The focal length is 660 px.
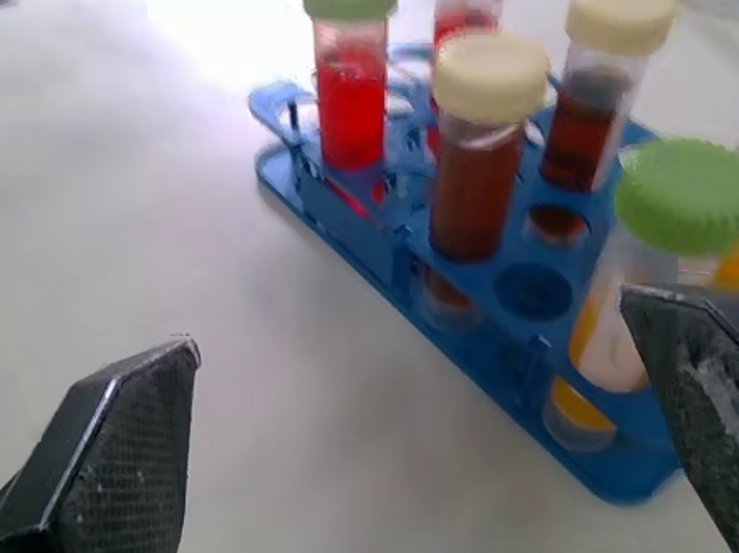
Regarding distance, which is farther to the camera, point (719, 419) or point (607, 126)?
point (607, 126)

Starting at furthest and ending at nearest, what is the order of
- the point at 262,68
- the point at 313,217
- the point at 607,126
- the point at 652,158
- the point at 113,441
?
the point at 262,68
the point at 313,217
the point at 607,126
the point at 652,158
the point at 113,441

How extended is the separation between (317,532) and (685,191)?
157 mm

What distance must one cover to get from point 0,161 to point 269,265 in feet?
0.534

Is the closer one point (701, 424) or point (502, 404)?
point (701, 424)

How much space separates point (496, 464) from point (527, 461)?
13mm

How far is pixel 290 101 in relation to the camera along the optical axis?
0.298 m

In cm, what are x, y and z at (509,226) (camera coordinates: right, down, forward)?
(5.2, -1.8, 24.4)

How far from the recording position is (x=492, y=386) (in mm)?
249

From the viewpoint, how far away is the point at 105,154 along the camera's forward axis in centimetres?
35.0

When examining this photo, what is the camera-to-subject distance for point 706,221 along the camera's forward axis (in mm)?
151

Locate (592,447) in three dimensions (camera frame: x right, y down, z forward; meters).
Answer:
(0.079, 0.061, 0.229)

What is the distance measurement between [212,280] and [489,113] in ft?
0.521

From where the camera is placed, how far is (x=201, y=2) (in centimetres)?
47.1

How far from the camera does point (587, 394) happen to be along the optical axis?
0.202 meters

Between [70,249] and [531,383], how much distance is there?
217 millimetres

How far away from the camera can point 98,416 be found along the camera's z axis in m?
0.070

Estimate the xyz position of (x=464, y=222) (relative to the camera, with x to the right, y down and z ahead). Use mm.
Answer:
(32, -18, 220)

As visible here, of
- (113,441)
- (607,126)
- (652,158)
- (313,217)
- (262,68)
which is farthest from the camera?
(262,68)

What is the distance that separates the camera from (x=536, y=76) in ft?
0.616

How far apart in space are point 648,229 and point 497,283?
7.4cm

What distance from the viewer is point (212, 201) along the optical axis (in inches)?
13.05

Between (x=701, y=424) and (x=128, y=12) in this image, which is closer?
(x=701, y=424)
